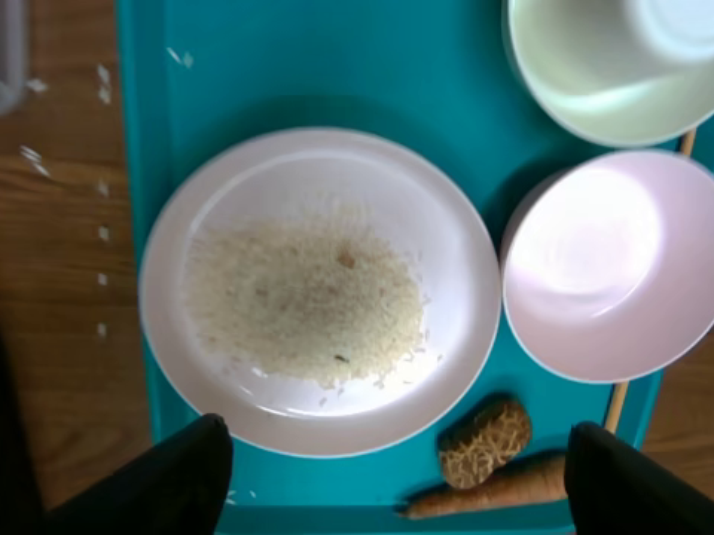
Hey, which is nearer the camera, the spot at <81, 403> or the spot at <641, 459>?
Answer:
It's the spot at <641, 459>.
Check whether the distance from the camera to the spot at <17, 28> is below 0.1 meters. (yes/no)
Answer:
No.
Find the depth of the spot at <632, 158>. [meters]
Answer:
Depth: 0.215 meters.
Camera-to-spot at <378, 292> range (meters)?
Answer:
The camera is 0.268 meters from the spot at <378, 292>.
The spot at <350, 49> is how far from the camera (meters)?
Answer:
The spot at <350, 49> sits about 0.235 meters away.
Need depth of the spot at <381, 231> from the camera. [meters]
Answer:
The camera is 0.259 meters from the spot at <381, 231>.
